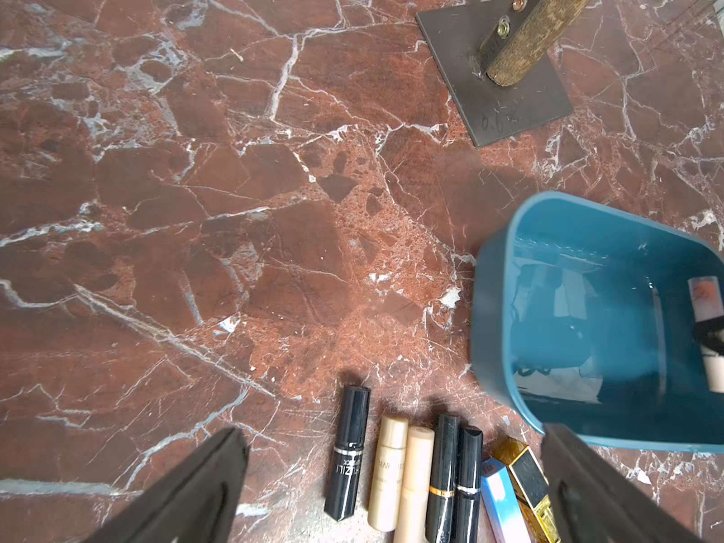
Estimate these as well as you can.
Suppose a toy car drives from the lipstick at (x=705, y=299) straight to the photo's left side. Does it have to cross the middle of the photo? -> yes
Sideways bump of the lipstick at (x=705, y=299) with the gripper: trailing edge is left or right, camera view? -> left
